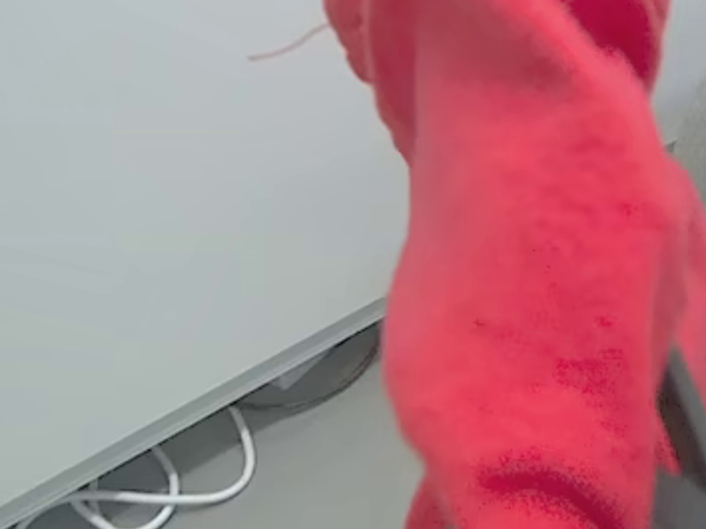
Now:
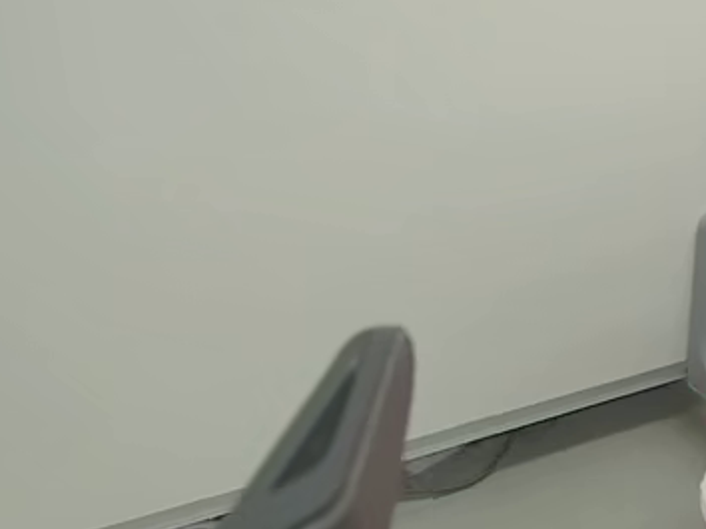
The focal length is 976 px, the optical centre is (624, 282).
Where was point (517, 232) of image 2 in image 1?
[319, 117]
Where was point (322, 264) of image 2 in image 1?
[101, 203]
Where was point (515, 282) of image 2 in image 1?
[332, 171]
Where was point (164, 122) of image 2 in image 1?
out of view
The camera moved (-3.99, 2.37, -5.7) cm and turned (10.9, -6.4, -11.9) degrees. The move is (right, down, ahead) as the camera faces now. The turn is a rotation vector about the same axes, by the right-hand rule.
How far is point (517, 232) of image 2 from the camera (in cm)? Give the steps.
Same point in image 1: (319, 117)
Lens distortion: small
Corrected for the turn = (319, 117) rotated by (-10.9, 6.4, 11.9) degrees = (459, 259)
Disparity in x = 459 - 517 = -58 px
Pixels from centre = 459 - 624 = -165 px
Depth = (focal length × move right - pixels from centre × move ahead) / disparity = (976 × (-3.99) - (-165) × (-5.7)) / (-58) = (-3894.24 - 940.5) / (-58) = -4834.74 / (-58) = 83.4 cm
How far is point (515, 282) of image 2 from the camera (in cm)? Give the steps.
Same point in image 1: (332, 171)
Lens distortion: small
Corrected for the turn = (332, 171) rotated by (-10.9, 6.4, 11.9) degrees = (458, 312)
Disparity in x = 458 - 515 = -57 px
Pixels from centre = 458 - 624 = -166 px
Depth = (focal length × move right - pixels from centre × move ahead) / disparity = (976 × (-3.99) - (-166) × (-5.7)) / (-57) = (-3894.24 - 946.2) / (-57) = -4840.44 / (-57) = 84.9 cm
